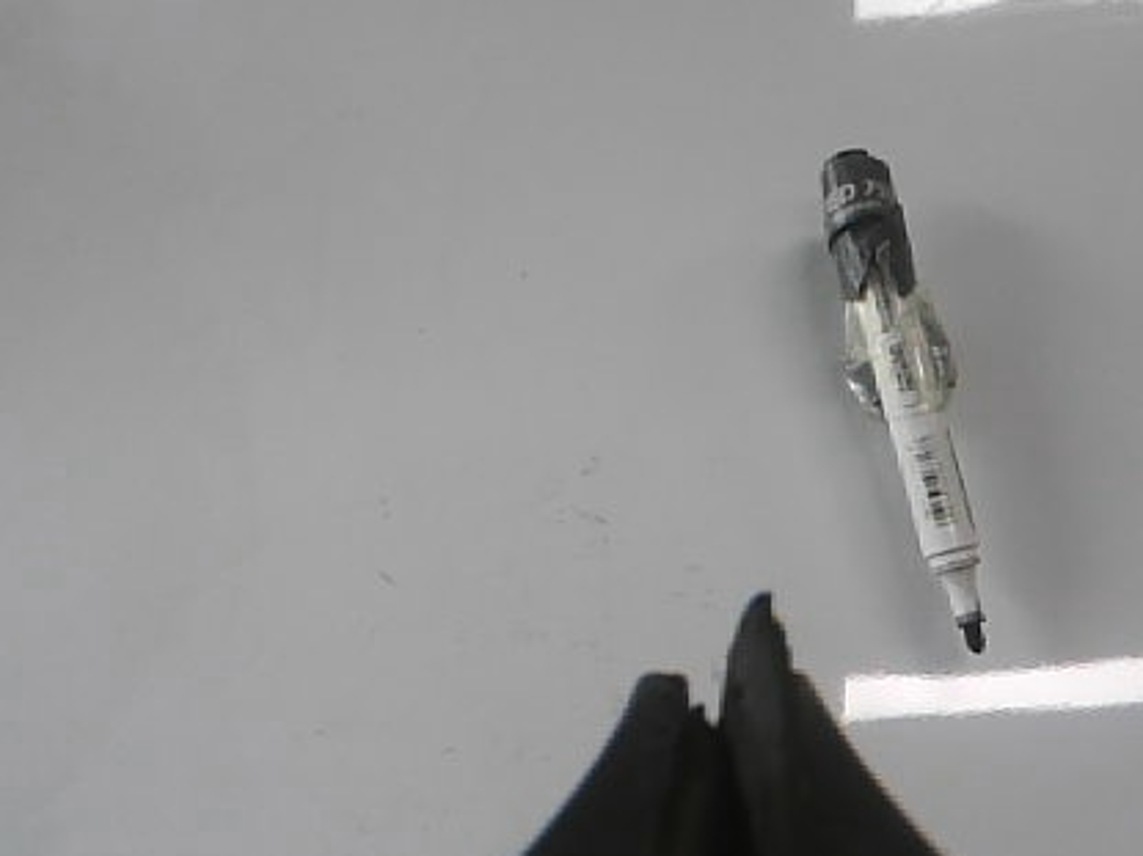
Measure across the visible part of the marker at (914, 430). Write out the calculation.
Real size ≈ 13.3 cm
Edges: (845, 153), (968, 645)
Size in pixels = sqrt((968 - 845)^2 + (645 - 153)^2) = 507 px
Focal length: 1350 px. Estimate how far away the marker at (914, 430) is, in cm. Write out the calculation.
Distance from the camera = focal length * real size / size in pixels = 1350 * 13.3 / 507 = 35.4 cm
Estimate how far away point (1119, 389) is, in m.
0.376
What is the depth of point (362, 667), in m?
0.362
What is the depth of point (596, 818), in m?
0.095
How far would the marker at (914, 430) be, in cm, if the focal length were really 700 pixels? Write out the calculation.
Distance from the camera = focal length * real size / size in pixels = 700 * 13.3 / 507 = 18.4 cm
